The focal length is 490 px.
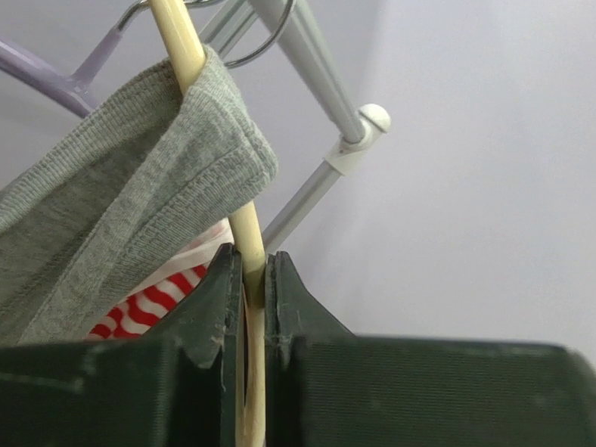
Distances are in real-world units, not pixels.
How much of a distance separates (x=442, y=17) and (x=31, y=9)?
0.428 m

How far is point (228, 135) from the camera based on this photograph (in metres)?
0.114

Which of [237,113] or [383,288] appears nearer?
[237,113]

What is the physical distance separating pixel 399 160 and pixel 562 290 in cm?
20.8

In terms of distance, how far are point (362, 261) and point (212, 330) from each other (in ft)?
1.576

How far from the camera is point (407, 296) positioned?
542 millimetres

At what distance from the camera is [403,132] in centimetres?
55.6

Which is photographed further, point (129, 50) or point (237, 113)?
point (129, 50)

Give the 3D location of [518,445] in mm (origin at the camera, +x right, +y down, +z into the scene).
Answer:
(14, 14, 32)

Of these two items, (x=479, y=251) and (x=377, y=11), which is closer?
(x=479, y=251)

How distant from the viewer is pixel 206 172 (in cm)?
11.7

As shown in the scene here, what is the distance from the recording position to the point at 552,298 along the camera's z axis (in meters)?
0.512

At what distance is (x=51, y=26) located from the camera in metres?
0.437

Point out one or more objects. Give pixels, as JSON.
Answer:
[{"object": "cream hanger", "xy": [167, 13]}]

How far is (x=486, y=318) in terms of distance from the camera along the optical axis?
0.524 metres

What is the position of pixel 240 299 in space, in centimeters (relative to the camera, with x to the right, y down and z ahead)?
(-1.2, 1.6, 10.3)

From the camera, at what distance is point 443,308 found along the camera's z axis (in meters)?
0.533

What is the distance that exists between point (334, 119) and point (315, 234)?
24.9 centimetres
